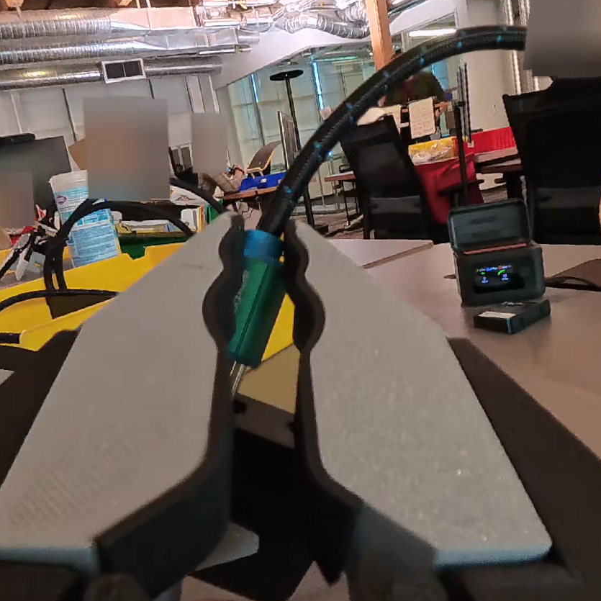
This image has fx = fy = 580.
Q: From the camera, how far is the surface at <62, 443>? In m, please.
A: 0.075
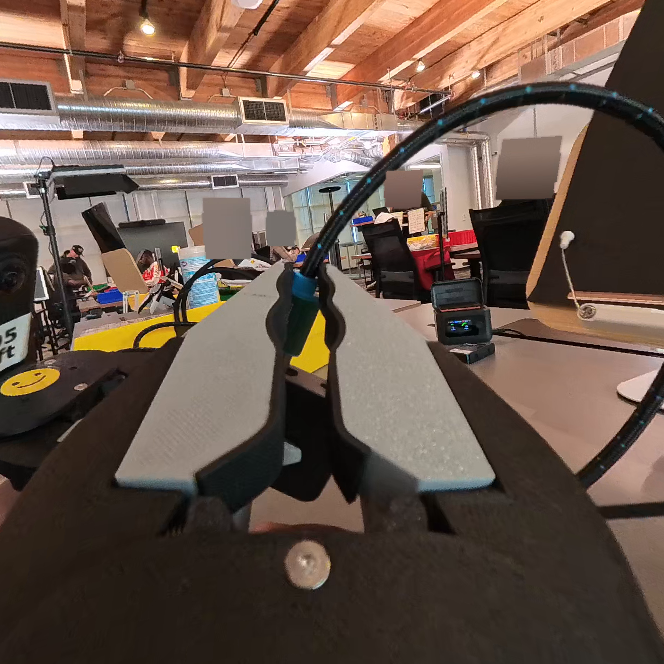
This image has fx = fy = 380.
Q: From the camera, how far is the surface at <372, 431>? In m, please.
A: 0.074
